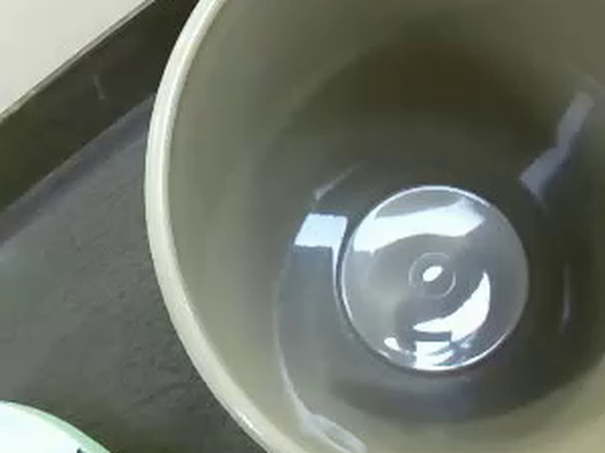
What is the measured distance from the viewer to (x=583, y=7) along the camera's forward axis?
0.420ft

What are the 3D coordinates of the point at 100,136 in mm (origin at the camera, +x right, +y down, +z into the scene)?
(-71, -31, 248)

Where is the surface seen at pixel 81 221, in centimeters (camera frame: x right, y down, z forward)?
(-7.6, -0.1, 24.5)

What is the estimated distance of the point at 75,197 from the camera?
0.25 metres

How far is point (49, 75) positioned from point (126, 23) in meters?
0.03

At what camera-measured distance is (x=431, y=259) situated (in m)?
0.21

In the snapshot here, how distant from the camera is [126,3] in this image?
0.834 ft

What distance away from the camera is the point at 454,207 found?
0.700 ft

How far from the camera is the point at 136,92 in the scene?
0.25m

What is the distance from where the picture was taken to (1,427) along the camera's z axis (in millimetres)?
212

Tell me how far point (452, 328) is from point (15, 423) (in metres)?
0.14

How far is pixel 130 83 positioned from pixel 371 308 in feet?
0.38

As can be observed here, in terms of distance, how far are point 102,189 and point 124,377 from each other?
0.07 metres

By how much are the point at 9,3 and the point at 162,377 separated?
15.3 centimetres

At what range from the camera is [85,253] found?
0.797 feet

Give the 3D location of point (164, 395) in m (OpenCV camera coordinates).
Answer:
(-0.045, 0.056, 0.234)

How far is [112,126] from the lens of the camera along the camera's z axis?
24.9 cm
